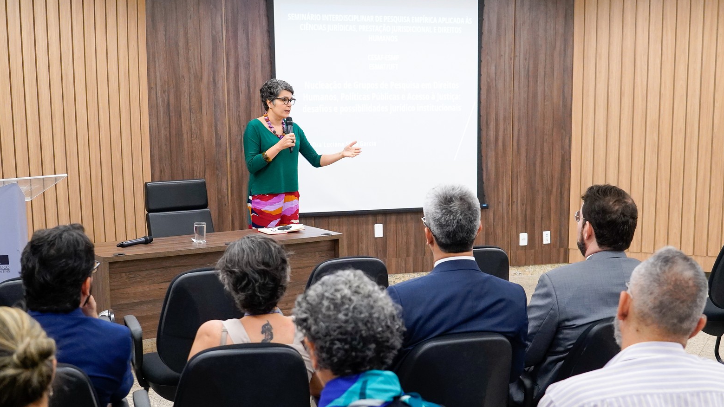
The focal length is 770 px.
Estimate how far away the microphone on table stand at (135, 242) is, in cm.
472.3
